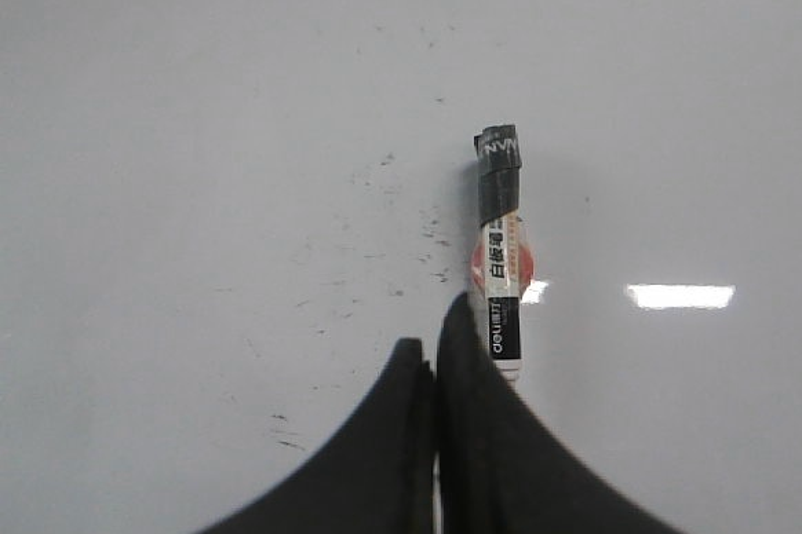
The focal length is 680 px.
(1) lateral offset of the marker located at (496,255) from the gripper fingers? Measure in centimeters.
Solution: 2.8cm to the right
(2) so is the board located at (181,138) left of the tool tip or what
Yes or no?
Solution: yes
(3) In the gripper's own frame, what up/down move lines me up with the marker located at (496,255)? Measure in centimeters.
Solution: 4.6cm down
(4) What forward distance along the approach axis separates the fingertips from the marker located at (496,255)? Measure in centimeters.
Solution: around 19.0cm
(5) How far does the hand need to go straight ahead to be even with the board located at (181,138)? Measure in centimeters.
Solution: around 24.8cm
